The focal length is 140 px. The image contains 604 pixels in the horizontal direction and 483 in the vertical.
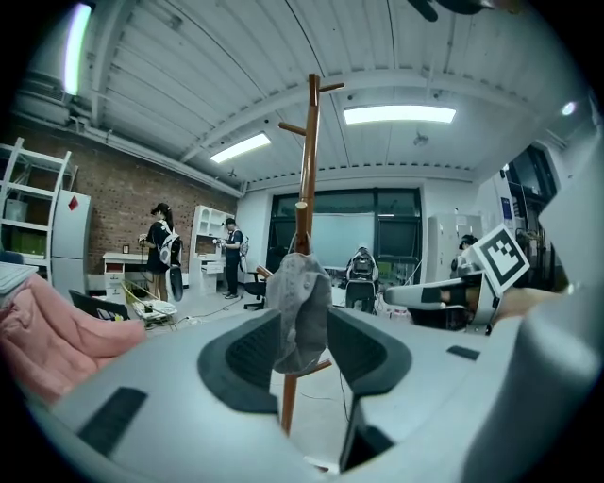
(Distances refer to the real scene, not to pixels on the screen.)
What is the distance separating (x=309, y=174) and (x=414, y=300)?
0.285 m

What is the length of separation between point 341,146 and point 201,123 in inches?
85.23

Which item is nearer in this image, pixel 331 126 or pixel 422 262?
pixel 331 126

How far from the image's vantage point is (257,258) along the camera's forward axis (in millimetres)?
3238

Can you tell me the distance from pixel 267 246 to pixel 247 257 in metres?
0.552

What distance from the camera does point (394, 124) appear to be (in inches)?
52.97

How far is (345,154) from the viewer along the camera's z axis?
7.134 ft

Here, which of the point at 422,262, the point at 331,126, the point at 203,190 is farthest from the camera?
the point at 203,190

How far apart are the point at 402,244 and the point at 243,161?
11.757ft

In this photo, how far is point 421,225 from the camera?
2.235m

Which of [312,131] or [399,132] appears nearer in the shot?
[312,131]

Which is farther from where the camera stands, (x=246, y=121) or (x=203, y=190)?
(x=203, y=190)

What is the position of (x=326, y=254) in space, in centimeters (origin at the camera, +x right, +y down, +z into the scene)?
(51.7, 31.5, 296.8)

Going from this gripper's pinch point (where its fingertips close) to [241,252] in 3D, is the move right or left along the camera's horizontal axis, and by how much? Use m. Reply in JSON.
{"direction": "left", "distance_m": 1.184}

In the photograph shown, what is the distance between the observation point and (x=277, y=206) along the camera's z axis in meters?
3.594

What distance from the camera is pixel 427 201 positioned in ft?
6.636

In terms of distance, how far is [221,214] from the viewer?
117.81 inches

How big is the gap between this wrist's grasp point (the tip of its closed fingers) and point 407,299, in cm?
12.6

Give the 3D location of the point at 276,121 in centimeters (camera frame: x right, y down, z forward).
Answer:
(-34.6, -159.8, 156.9)

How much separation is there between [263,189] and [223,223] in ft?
4.241

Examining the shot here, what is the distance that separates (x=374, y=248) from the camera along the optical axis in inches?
103.51

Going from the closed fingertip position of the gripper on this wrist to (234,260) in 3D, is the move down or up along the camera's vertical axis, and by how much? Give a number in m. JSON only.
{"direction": "down", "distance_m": 0.351}

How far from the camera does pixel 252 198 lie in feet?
11.479

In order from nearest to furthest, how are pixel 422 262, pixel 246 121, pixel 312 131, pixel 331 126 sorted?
1. pixel 312 131
2. pixel 246 121
3. pixel 331 126
4. pixel 422 262

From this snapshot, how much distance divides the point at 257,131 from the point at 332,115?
1.102 metres

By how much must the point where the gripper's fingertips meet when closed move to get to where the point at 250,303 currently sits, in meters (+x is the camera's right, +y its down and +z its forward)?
(-0.921, 1.090, 2.216)

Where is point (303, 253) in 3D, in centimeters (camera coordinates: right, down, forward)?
(0.3, 2.7, 27.0)
